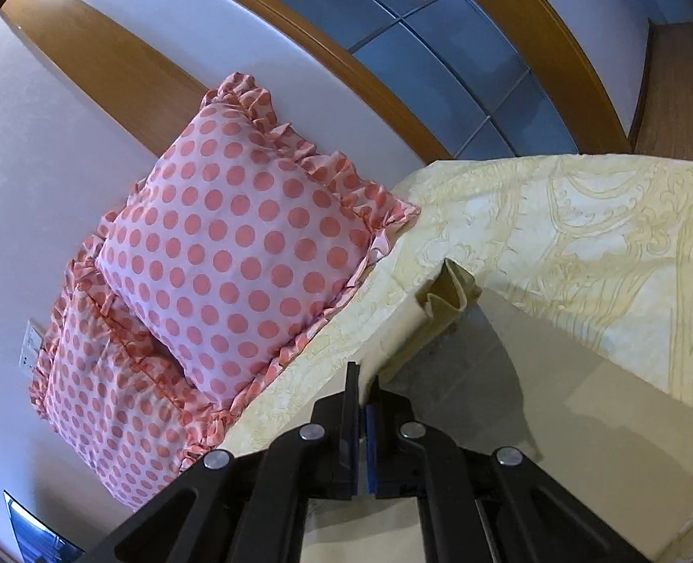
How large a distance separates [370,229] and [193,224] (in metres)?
0.239

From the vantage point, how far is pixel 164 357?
520 millimetres

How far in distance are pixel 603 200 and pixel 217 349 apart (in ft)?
1.498

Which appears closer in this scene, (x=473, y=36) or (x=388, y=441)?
(x=388, y=441)

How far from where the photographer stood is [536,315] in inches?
6.30

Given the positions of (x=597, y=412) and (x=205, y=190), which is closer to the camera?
(x=597, y=412)

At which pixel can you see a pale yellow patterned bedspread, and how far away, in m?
(614, 238), 0.135 m

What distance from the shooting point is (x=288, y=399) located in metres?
0.317

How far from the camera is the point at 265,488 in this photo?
54 mm

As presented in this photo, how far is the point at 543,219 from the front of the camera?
198 mm

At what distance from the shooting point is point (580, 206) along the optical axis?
6.71 inches

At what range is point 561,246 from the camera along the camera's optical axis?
0.171 m

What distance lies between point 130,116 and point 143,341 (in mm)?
456

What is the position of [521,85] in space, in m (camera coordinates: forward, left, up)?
(1.029, -0.774, 0.900)

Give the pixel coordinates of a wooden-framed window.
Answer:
(412,41)

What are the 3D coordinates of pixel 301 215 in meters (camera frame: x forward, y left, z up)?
(0.383, 0.057, 0.084)

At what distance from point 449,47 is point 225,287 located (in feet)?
3.989

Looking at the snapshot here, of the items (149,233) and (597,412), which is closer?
(597,412)

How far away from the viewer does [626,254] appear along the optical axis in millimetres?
122
